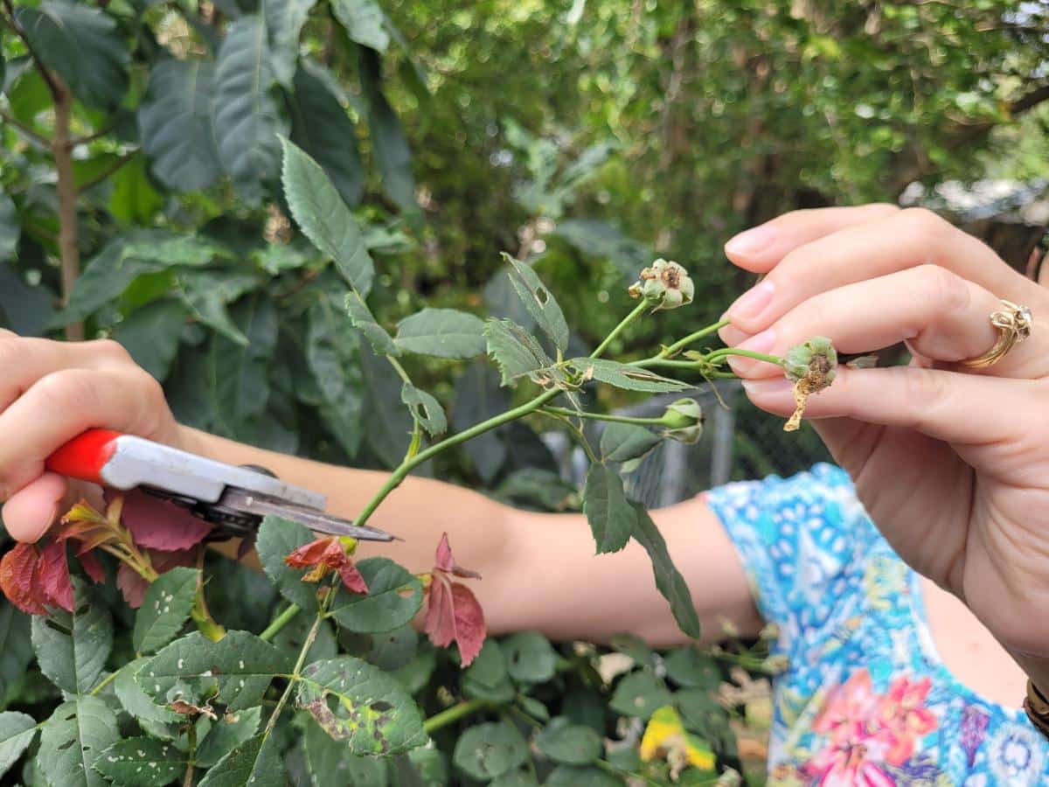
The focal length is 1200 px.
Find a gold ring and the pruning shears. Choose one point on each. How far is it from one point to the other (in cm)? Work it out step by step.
Gold ring: pixel (1007, 335), depth ≈ 35.2 cm
Pruning shears: pixel (199, 483), depth ≈ 34.5 cm
Offset across the image ≈ 24.0 cm
Depth offset = 35.2 − 34.5 = 0.7 cm
Distance = √(offset across the image² + depth offset²) = √(24.0² + 0.7²) = 24.0 cm
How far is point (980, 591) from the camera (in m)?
0.407
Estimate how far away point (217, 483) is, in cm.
34.7
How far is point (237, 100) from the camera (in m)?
0.497
